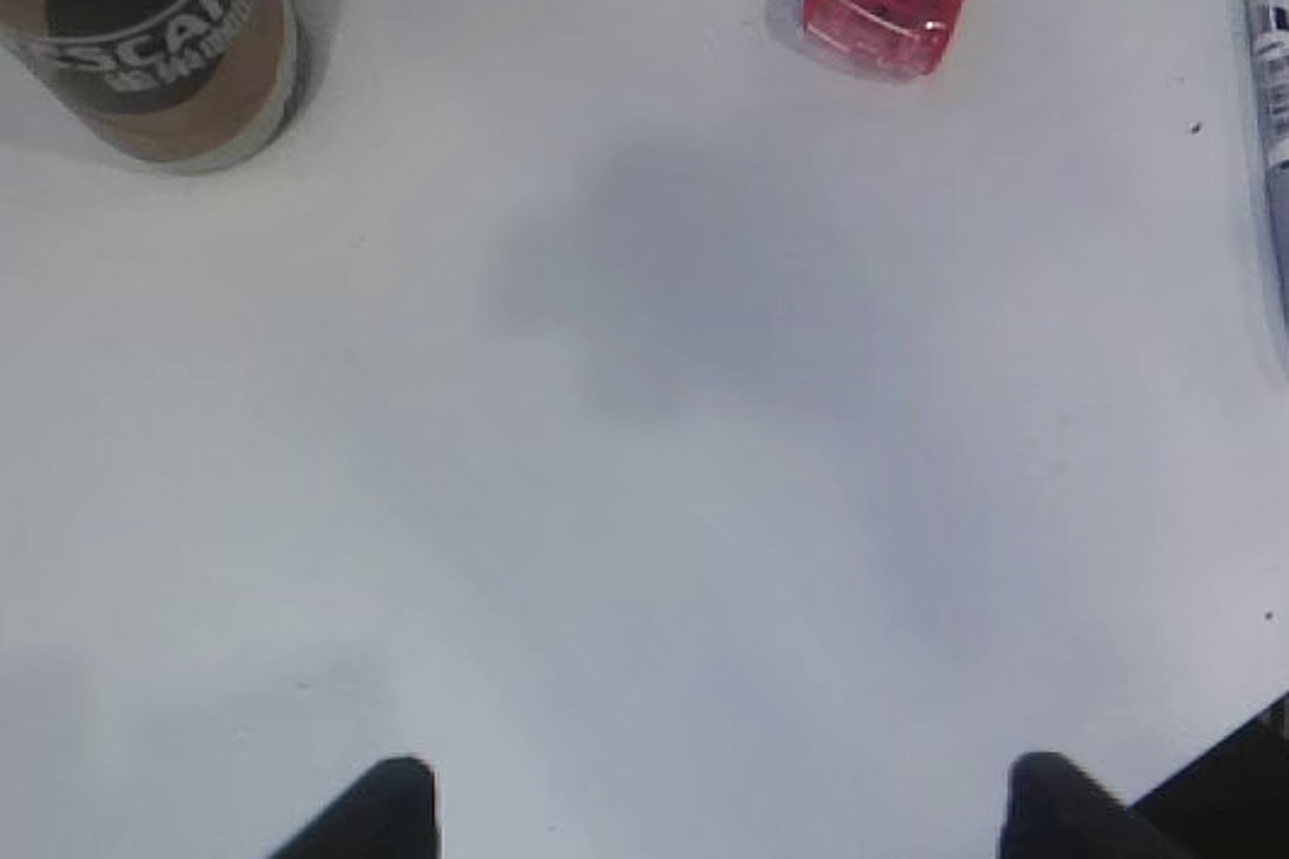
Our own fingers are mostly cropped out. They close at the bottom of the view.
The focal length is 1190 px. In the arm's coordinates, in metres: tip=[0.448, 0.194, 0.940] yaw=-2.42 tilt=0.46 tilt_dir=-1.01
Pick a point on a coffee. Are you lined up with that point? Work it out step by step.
Coffee: at (178, 69)
Going straight down, the gripper lands at: (660, 714)
Error right in the image ~ -0.099 m
Error up in the image ~ 0.131 m
Image right, in the arm's axes = (cos(yaw), sin(yaw)) = (cos(-2.42), sin(-2.42)) = (-0.751, -0.661)
Image up, in the arm's axes = (-sin(yaw), cos(yaw)) = (0.661, -0.751)
Move = error right * image right + error up * image up = -0.099 * (-0.751, -0.661) + 0.131 * (0.661, -0.751) = (0.161, -0.033) m
Goal = tip + move = (0.448, 0.194) + (0.161, -0.033) = (0.609, 0.161) m
Distance to move = sqrt(0.161**2 + (-0.033)**2) = 0.164 m
Lined up (within 0.02 m)? 0.164 >= 0.02, so no
